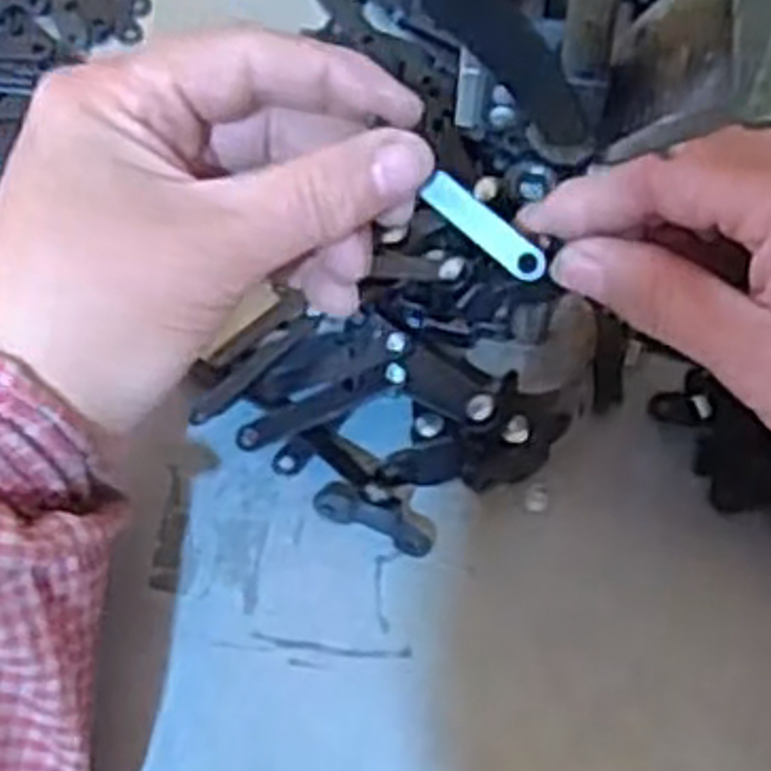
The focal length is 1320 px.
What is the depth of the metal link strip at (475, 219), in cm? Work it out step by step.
Endpoints: (427, 182), (543, 276)
Physical size ≈ 3.7 cm
Size in the image = √((543 − 427)² + (276 − 182)²) = 149 px
Depth = focal length × physical size / size in the image = 1320 × 3.7 / 149 = 32.8 cm
